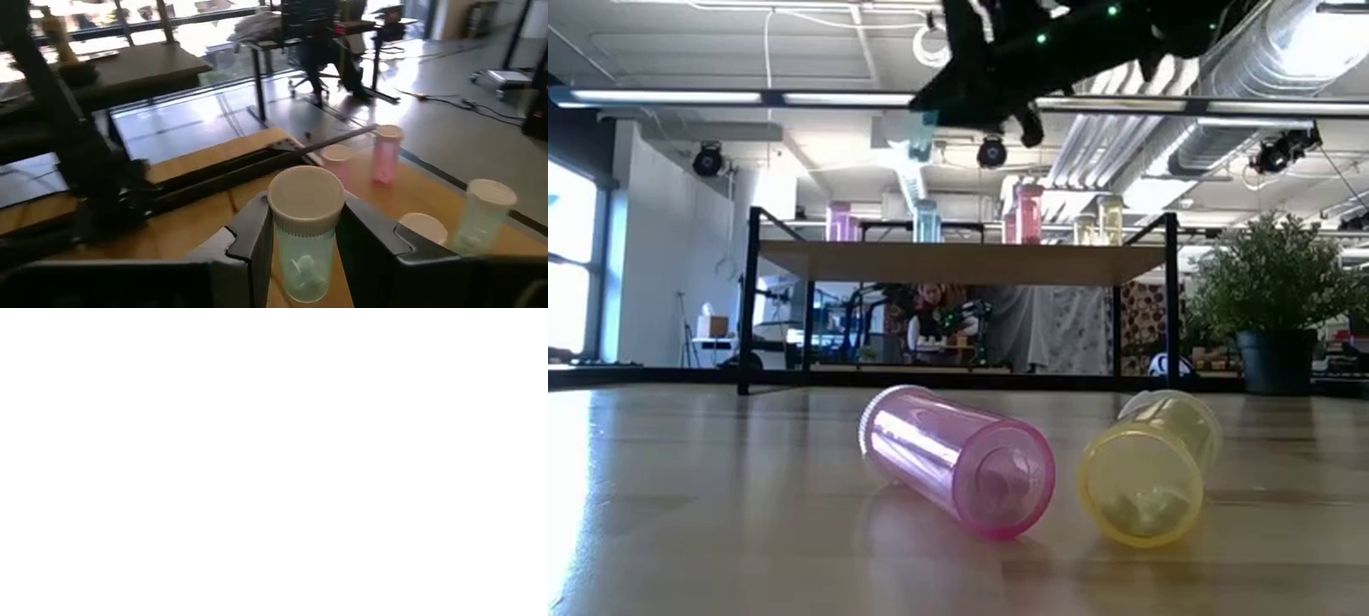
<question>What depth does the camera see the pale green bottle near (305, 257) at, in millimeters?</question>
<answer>99 millimeters</answer>
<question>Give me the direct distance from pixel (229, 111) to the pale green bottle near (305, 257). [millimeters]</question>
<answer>3028 millimeters</answer>
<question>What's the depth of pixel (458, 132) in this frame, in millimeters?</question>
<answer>2250 millimeters</answer>
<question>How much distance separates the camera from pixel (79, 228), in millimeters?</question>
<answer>446 millimeters</answer>
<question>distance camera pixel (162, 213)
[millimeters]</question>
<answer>500 millimeters</answer>
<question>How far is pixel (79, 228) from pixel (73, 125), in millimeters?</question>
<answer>171 millimeters</answer>
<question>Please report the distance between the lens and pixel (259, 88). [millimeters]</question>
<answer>2589 millimeters</answer>
